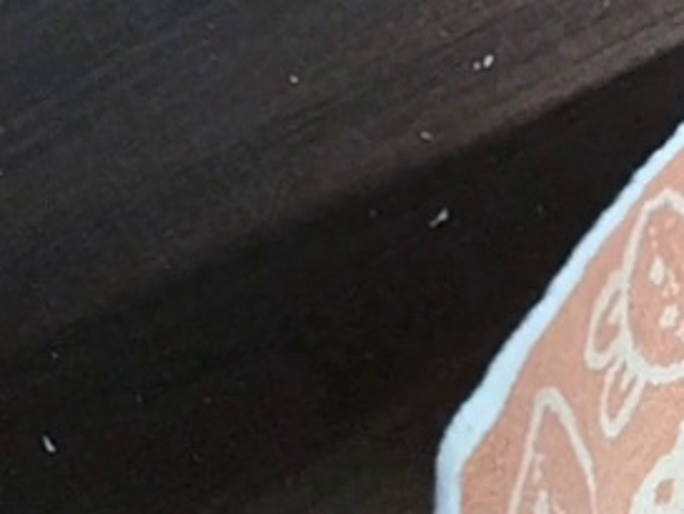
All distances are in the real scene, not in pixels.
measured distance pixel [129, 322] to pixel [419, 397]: 3 inches
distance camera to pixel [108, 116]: 9 inches
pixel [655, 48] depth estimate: 9 inches
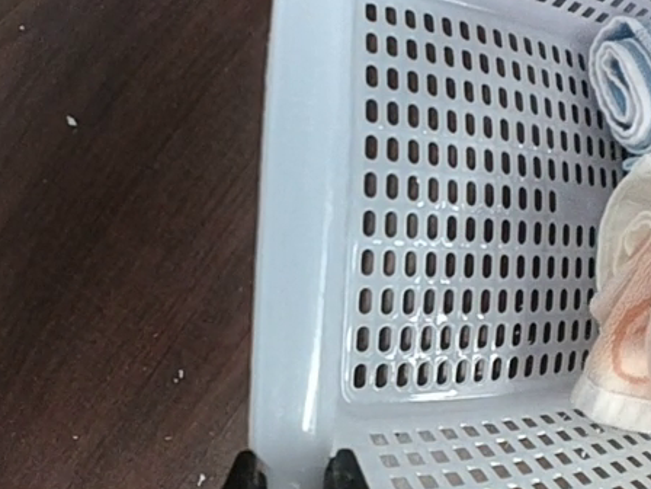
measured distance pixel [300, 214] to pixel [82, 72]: 6 inches
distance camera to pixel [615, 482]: 6 inches
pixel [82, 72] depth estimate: 7 inches
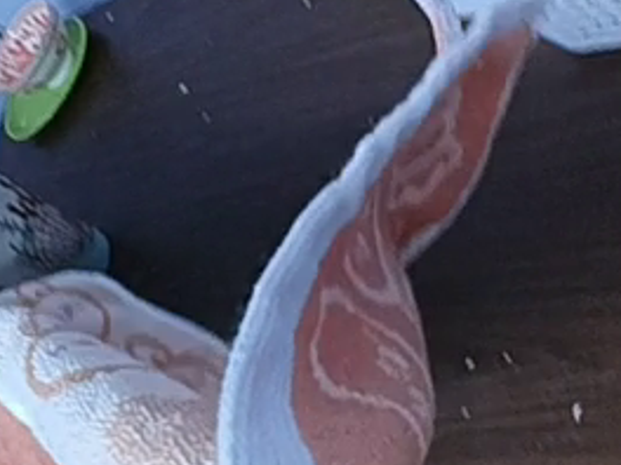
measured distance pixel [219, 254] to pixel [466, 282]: 8 inches
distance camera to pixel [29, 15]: 31 inches
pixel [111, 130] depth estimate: 29 inches
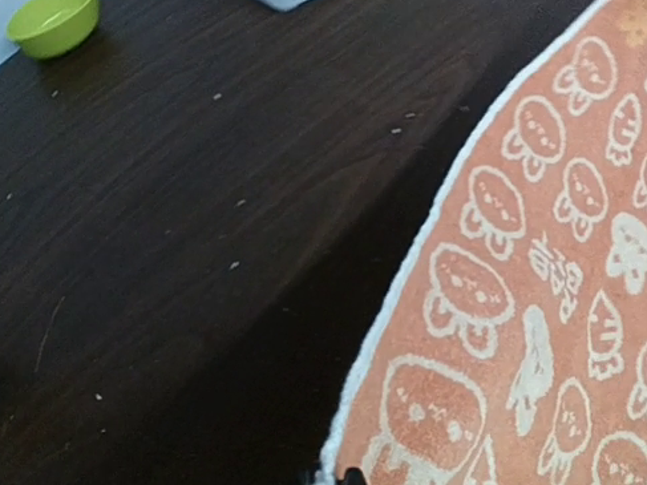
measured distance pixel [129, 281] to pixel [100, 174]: 4 inches
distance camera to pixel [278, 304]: 11 inches
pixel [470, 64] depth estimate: 15 inches
